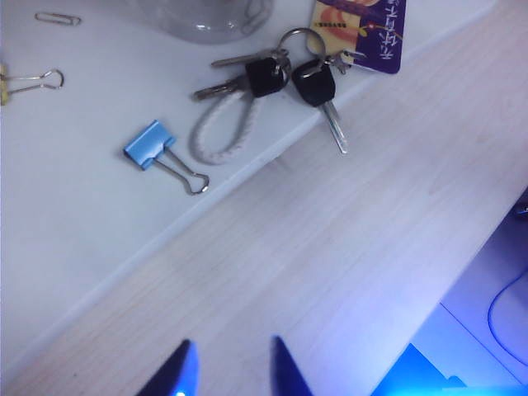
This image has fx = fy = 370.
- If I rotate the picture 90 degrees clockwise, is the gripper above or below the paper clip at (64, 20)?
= below
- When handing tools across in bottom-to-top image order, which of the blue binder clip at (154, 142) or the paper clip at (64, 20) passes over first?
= the blue binder clip
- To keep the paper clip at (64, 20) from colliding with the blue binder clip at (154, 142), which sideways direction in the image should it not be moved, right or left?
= right
